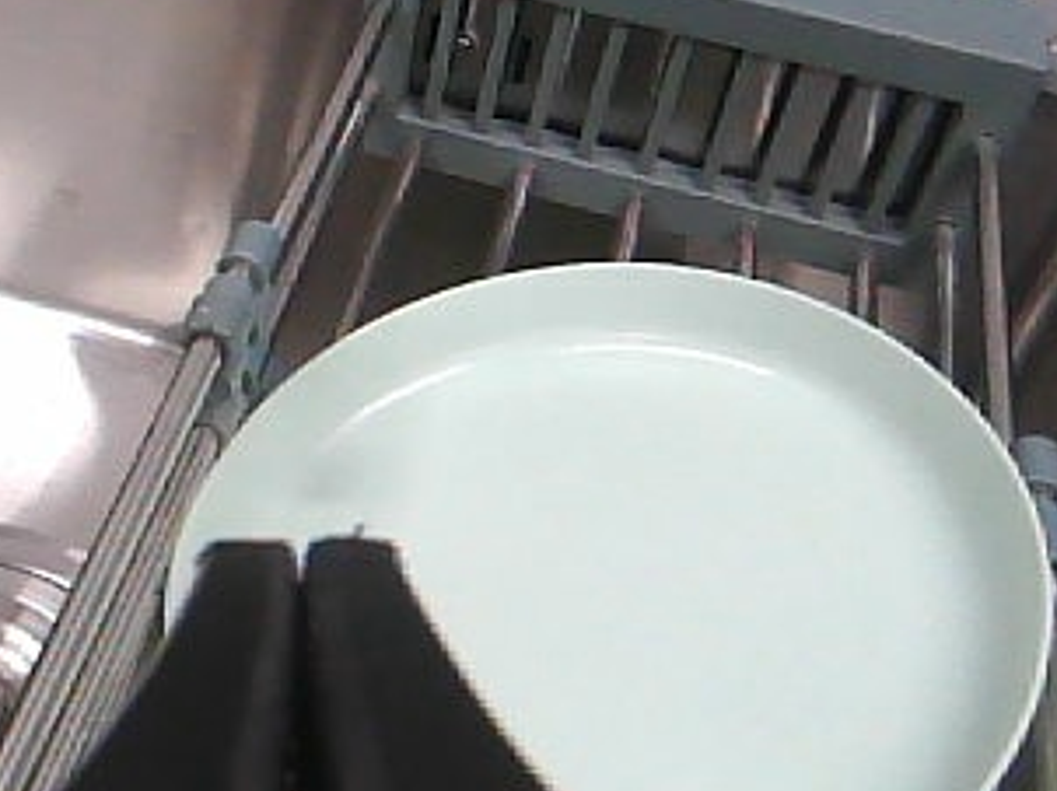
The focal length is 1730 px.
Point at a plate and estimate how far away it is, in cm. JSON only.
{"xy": [722, 551], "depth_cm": 38.8}
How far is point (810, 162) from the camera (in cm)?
52.2
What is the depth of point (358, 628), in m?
0.10
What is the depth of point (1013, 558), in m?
0.35
